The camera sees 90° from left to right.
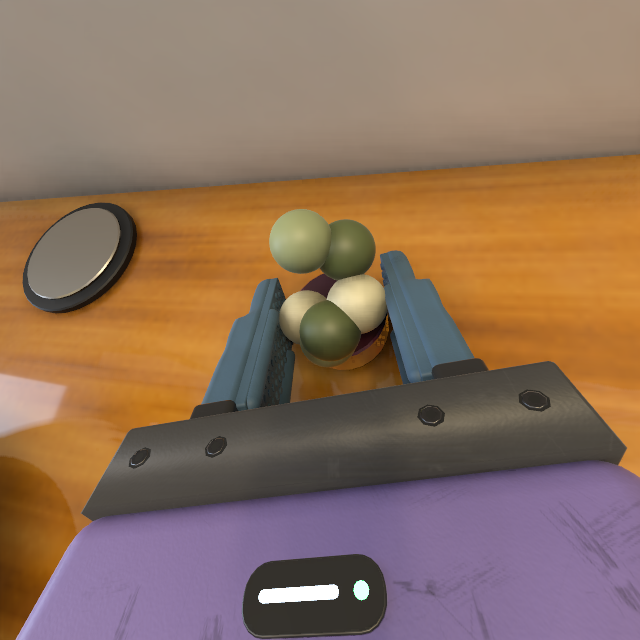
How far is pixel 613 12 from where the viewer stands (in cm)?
12.2

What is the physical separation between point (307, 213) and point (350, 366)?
2.85 inches

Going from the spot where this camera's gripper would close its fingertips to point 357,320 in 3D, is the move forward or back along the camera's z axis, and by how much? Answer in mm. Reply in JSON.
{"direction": "back", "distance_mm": 40}

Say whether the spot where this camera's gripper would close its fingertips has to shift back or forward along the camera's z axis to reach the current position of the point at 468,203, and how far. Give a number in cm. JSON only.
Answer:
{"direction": "forward", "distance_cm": 3.1}

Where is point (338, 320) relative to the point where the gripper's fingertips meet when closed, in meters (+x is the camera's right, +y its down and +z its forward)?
(0.000, 0.014, -0.042)

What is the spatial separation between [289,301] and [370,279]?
3.4 cm

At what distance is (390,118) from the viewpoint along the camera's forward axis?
0.172 metres

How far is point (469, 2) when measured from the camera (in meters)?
0.124

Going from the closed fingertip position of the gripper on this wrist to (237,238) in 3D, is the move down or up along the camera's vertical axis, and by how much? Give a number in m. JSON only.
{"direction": "up", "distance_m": 0.041}

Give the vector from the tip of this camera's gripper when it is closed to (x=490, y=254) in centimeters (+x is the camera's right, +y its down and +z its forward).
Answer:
(8.4, -2.1, 1.7)

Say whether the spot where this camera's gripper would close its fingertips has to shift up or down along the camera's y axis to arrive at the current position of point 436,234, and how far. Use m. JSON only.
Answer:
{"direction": "up", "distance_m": 0.035}

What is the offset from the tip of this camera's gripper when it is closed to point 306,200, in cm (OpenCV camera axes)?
(-1.6, -6.6, 6.0)

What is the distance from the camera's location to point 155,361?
192 mm

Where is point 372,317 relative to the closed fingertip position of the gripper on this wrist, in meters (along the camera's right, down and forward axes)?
(0.012, 0.013, -0.040)

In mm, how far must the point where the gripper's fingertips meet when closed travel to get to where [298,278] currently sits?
44

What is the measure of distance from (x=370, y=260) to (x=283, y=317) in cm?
4.1

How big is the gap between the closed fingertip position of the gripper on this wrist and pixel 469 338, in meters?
0.070

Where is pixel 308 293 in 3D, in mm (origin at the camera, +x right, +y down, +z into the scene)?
(-5, -11, 130)

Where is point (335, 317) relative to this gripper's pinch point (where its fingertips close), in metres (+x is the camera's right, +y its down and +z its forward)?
(-0.001, 0.013, -0.042)

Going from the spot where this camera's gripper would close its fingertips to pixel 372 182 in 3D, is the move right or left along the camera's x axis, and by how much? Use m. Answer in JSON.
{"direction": "right", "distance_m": 0.027}
